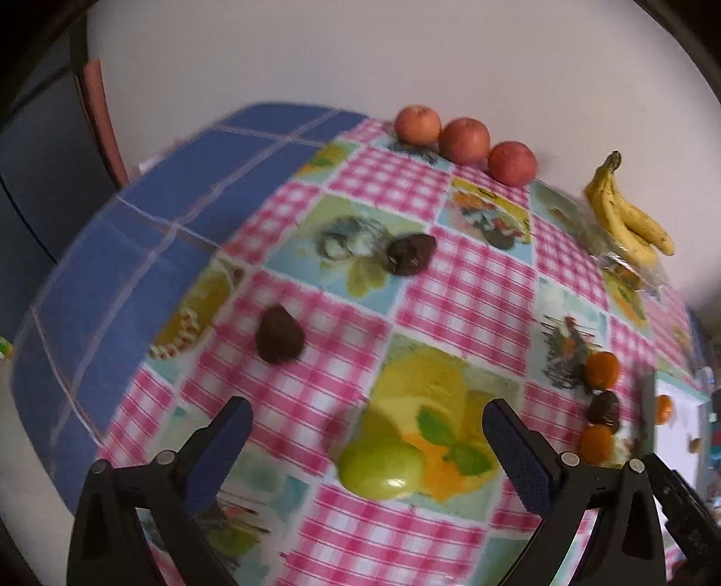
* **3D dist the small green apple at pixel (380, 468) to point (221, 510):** 11.5 cm.
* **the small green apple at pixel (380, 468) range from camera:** 13.2 cm.
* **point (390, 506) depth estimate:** 15.0 cm.
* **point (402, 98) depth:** 37.3 cm.
